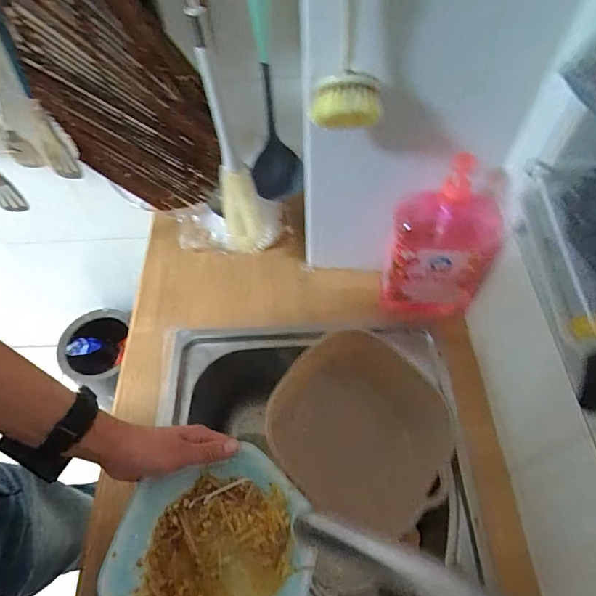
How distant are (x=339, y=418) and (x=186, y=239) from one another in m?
0.413

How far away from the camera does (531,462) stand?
516 millimetres

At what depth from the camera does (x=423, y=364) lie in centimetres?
65.8

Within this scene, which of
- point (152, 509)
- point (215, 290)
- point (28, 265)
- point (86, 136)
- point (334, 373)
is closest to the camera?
point (152, 509)

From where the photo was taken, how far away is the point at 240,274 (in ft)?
2.571

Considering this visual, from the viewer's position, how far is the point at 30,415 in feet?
1.310

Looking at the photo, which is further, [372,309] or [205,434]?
[372,309]

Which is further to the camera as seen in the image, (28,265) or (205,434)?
(28,265)

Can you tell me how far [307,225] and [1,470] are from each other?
0.557m

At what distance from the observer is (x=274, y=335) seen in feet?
2.286

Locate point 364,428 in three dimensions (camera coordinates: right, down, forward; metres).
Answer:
(0.100, 0.198, 0.646)

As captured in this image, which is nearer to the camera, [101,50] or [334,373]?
[101,50]

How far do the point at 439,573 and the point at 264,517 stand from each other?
0.259m

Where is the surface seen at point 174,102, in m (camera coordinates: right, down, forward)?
(-0.154, -0.244, 0.536)

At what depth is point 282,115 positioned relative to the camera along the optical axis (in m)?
0.813

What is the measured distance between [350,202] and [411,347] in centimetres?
24.7

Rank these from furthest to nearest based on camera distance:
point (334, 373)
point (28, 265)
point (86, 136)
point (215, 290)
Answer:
point (28, 265) > point (215, 290) > point (334, 373) > point (86, 136)

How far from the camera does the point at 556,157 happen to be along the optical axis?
43.0cm

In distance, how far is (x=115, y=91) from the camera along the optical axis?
52.2 centimetres

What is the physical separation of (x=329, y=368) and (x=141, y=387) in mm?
298

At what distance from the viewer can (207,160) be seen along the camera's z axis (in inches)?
24.13

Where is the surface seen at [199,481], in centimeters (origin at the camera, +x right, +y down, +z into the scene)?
(-10.8, 20.1, 46.8)

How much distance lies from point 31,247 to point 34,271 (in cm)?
11.1
